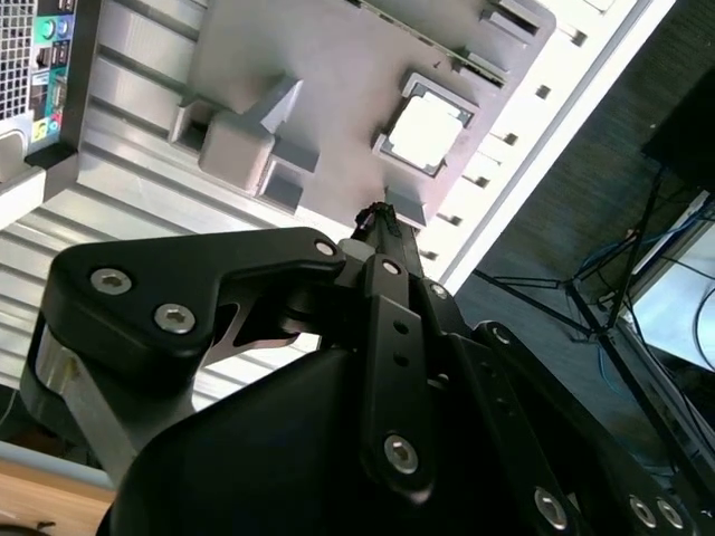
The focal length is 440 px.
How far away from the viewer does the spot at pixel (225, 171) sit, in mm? 211 mm.
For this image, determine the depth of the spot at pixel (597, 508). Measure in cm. The camera is 8.4 cm from the spot at pixel (597, 508).
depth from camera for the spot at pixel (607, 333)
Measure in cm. I'd say 104.4 cm.
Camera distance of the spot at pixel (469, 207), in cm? The camera is 37.6 cm from the spot at pixel (469, 207).
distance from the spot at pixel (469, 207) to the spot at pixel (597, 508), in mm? roughly 312 mm
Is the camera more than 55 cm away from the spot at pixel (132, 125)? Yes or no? No
